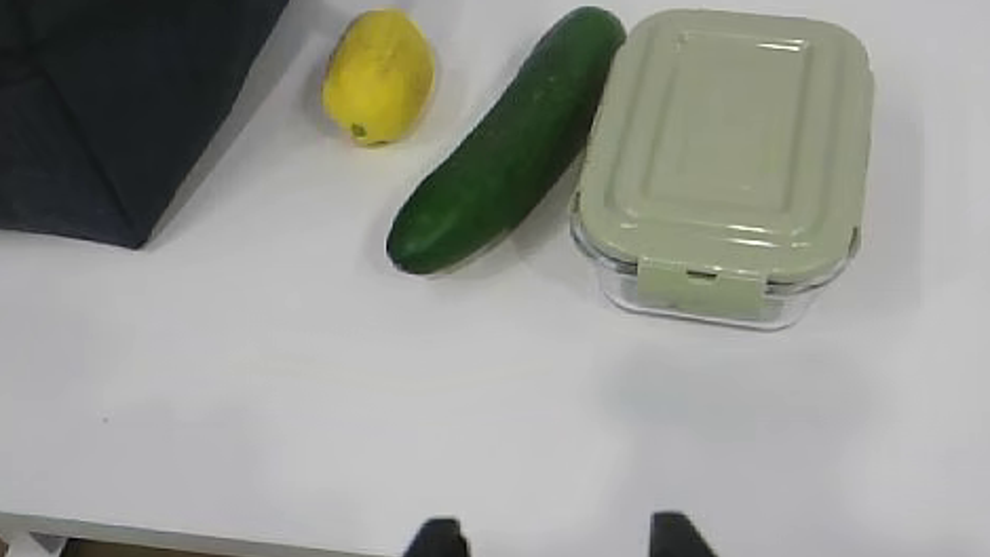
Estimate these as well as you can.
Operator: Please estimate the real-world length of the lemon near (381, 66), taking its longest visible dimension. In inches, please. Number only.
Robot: 2.4
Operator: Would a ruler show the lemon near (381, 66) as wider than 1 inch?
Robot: Yes
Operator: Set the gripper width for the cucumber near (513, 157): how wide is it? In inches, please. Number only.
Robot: 1.6
